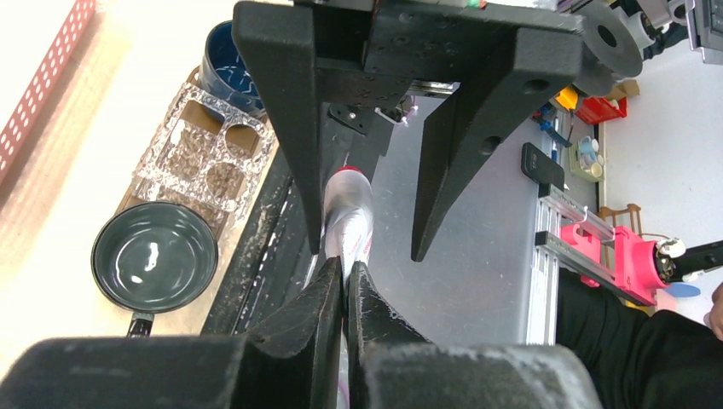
the spot at pixel 430,72 range from camera = 13.9 centimetres.
the spot at pixel 633,143 ↔ the spot at pixel 430,72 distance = 297.0 centimetres.
the spot at pixel 555,286 depth estimate = 74.6 centimetres.
range to the spot at pixel 72,17 = 34.9 centimetres.
farther from camera (the spot at pixel 604,100 vs the spot at pixel 110,172) = The spot at pixel 604,100.
the spot at pixel 633,143 depth (from camera) = 247.5 centimetres.
the spot at pixel 608,178 camera range = 253.6 centimetres.
